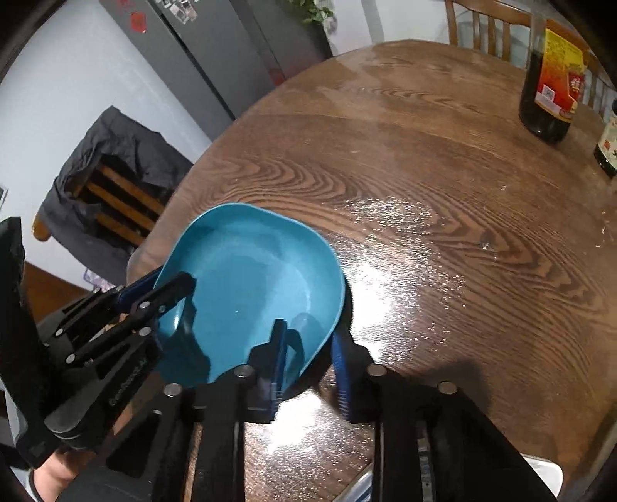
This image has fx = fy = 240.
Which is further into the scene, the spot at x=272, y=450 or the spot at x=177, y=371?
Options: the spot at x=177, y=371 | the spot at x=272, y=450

the spot at x=177, y=371

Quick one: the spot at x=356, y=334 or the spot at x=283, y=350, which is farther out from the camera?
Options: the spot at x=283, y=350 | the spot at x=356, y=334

the spot at x=356, y=334

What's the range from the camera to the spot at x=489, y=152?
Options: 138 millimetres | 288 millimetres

138 millimetres

